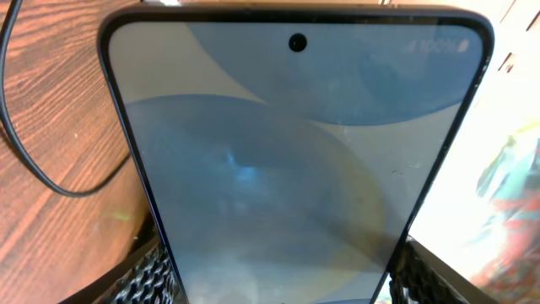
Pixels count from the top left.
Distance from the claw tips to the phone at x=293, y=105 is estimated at 0.055 m.
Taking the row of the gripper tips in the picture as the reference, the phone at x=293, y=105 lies above it.
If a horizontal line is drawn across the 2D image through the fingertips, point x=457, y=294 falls below it.
